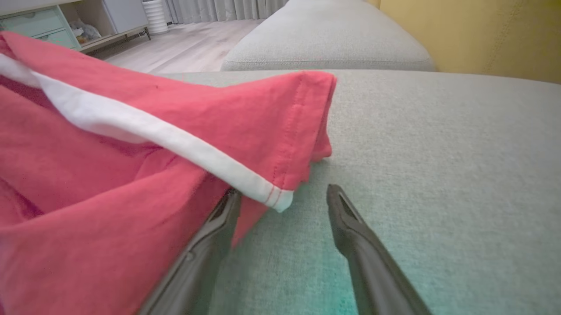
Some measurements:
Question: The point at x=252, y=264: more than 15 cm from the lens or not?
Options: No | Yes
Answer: No

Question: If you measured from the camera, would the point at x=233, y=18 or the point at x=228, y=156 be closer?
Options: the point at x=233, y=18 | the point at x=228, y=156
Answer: the point at x=228, y=156

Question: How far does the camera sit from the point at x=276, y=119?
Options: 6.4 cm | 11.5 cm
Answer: 11.5 cm

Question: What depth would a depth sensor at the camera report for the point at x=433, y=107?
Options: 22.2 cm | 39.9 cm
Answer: 22.2 cm

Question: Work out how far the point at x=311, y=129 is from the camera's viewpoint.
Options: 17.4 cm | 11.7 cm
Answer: 11.7 cm

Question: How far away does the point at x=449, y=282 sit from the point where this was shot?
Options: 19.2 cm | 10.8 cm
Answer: 10.8 cm

